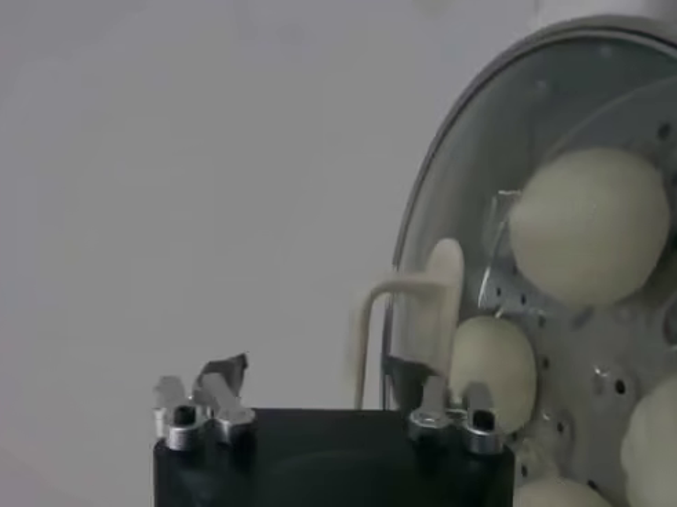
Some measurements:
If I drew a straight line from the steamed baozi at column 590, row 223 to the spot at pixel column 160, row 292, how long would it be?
approx. 43.3 centimetres
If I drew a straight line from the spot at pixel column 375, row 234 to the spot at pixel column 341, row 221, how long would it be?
approx. 4.5 centimetres
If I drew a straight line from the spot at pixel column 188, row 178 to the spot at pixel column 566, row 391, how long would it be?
approx. 41.4 centimetres
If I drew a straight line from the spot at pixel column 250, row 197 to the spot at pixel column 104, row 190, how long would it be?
approx. 16.2 centimetres
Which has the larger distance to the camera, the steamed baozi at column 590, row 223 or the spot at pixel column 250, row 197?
the spot at pixel column 250, row 197
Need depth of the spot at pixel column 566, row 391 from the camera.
approx. 28.0 centimetres
